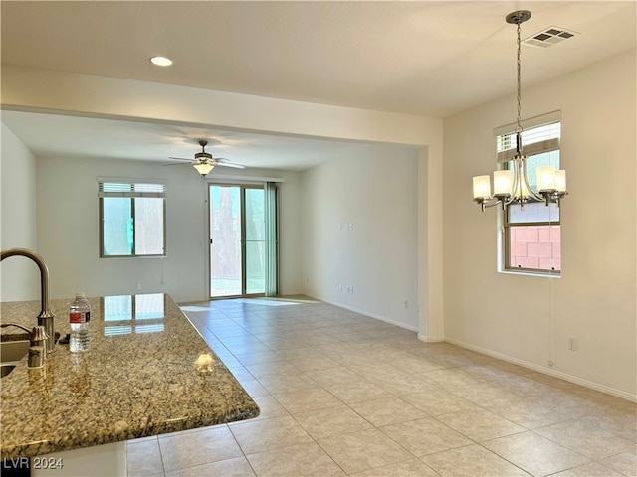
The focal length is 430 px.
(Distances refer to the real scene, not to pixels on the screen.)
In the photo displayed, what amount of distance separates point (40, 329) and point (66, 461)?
58 centimetres

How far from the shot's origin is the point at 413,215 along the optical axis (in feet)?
18.6

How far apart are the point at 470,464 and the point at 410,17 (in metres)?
2.64

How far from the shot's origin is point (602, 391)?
339 centimetres

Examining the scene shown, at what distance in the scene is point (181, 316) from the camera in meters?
2.16

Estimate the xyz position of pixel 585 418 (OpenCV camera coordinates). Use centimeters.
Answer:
(182, 123, 294)

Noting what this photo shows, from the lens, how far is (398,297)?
600 cm

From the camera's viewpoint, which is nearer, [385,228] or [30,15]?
[30,15]

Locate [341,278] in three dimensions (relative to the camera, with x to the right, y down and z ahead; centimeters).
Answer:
(41, 70, 752)

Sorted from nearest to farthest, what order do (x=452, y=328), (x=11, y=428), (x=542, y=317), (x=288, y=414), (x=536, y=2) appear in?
(x=11, y=428) → (x=536, y=2) → (x=288, y=414) → (x=542, y=317) → (x=452, y=328)

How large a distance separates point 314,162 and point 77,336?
21.9 ft

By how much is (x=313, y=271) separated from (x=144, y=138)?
13.5ft

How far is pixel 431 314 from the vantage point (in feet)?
16.6

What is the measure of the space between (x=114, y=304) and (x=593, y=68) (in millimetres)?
3908

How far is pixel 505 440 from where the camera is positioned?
265cm

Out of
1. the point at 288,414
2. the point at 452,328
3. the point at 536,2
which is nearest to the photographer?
the point at 536,2

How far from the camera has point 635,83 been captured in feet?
10.3

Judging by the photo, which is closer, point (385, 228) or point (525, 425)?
point (525, 425)

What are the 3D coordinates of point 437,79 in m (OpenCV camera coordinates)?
(1.03, -1.38, 3.71)

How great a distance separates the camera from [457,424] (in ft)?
9.45

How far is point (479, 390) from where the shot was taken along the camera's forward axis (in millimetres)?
3502

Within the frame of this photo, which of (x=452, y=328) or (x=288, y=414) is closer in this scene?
(x=288, y=414)

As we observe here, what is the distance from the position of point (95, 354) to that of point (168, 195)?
6.87 metres
